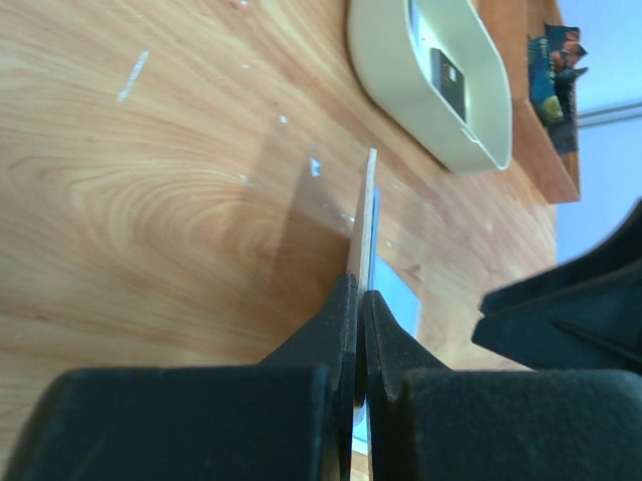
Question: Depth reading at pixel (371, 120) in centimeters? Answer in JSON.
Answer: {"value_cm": 26.7}

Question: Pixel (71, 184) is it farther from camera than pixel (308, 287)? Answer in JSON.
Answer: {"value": false}

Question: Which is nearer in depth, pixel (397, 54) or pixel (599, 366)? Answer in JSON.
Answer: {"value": "pixel (599, 366)"}

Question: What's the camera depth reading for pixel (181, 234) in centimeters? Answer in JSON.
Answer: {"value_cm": 16.1}

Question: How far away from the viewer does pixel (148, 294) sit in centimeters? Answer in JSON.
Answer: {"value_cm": 15.0}

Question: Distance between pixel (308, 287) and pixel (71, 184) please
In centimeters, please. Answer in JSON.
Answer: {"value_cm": 10.9}

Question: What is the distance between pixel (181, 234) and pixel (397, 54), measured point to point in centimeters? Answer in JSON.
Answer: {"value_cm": 14.9}

